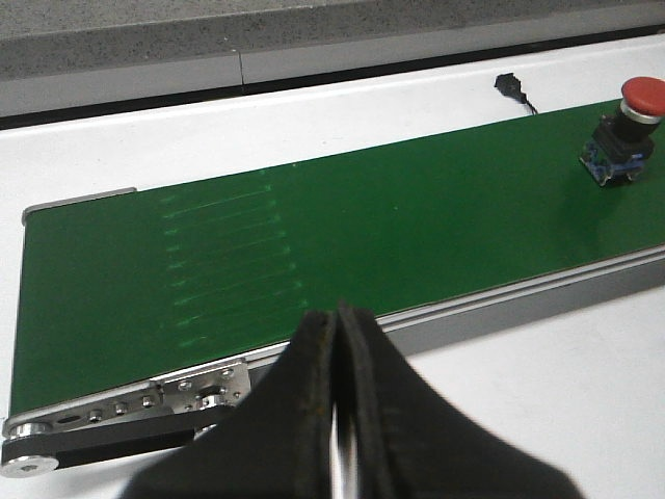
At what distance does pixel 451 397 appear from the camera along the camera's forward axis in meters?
0.356

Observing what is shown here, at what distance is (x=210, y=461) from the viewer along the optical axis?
0.063 metres

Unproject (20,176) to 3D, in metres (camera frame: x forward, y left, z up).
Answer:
(0.477, 0.291, 0.047)

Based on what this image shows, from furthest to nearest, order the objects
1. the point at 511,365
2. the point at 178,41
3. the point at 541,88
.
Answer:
the point at 541,88 > the point at 178,41 > the point at 511,365

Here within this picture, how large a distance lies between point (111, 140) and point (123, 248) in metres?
0.207

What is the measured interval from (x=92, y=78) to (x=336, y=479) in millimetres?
501

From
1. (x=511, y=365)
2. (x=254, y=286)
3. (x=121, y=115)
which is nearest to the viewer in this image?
(x=254, y=286)

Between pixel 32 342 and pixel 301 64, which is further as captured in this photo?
pixel 301 64

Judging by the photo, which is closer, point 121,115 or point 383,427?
point 383,427

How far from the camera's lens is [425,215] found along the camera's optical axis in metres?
0.369

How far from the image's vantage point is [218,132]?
0.522m

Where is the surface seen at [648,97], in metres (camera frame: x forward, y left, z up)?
(0.340, -0.209, 0.086)

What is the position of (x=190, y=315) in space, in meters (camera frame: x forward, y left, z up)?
(0.316, 0.088, -0.055)

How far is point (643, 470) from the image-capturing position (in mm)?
327

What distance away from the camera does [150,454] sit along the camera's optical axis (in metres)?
0.326

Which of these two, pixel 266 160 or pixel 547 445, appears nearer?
pixel 547 445

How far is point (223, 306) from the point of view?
321 mm

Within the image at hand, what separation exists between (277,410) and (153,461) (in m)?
0.298

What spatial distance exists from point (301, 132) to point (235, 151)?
0.071 metres

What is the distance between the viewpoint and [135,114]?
1.756 feet

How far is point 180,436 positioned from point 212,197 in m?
0.164

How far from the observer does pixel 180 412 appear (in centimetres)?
31.4

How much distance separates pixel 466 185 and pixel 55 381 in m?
0.299
